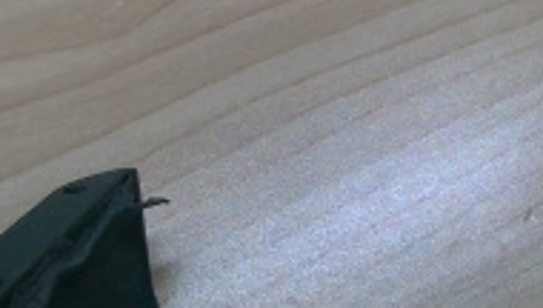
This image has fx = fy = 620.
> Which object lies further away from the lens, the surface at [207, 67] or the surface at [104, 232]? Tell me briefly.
The surface at [207, 67].
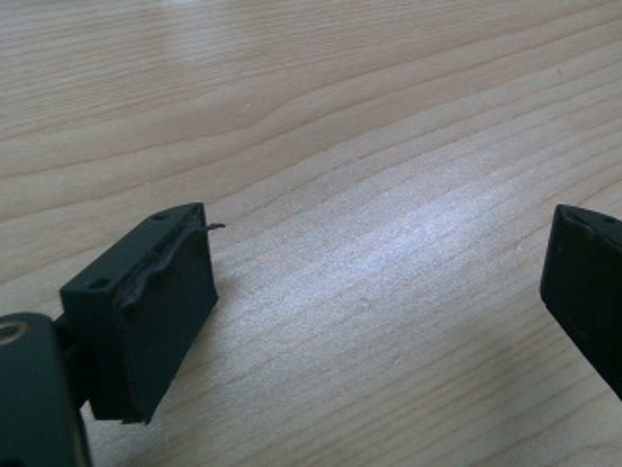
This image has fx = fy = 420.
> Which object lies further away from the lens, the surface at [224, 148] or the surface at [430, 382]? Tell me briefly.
The surface at [224, 148].
